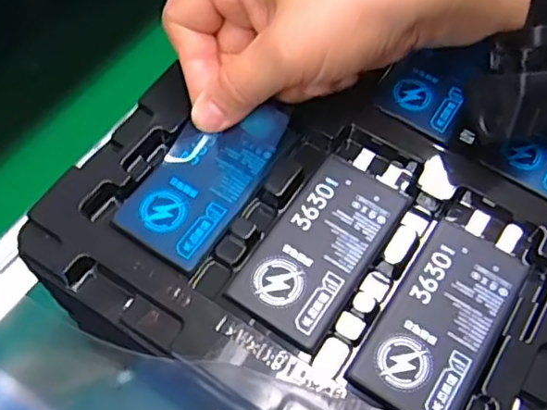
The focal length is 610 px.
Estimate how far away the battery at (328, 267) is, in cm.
26.1
